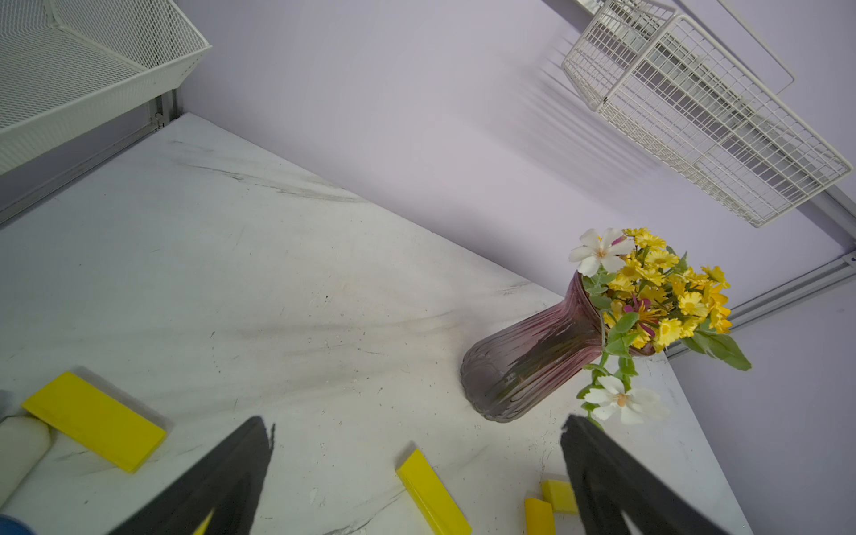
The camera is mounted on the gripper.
Question: Relative to the gripper's current aim, how far over and up or down is the flat-lying yellow block at 557,491?
Answer: 17.8 centimetres right, 33.7 centimetres down

Question: Tell me how much farther the gripper must advance to line up with the flat-lying yellow block at 557,491.
Answer: 16.1 centimetres

